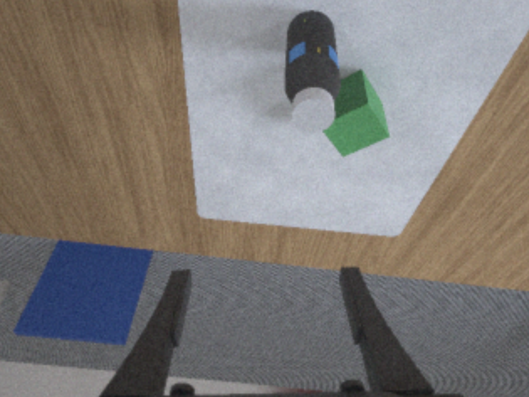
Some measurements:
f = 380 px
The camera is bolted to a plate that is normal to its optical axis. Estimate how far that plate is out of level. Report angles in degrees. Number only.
51
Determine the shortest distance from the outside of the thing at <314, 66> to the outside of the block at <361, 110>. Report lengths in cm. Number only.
3.6
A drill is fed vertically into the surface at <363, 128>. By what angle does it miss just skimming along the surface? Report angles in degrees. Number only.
90
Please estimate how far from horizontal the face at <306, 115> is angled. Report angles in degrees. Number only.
0
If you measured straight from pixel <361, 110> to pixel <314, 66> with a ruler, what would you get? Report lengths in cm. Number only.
8.4
